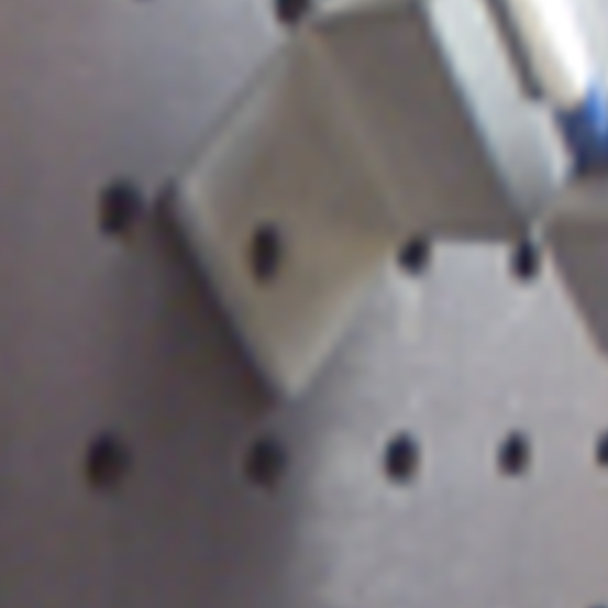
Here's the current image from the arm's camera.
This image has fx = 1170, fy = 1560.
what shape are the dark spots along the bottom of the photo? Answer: they're small and roughly round or oval.
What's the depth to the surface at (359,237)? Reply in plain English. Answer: Estimated at 16.5 cm.
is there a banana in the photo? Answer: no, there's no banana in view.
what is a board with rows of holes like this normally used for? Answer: mounting or hanging things
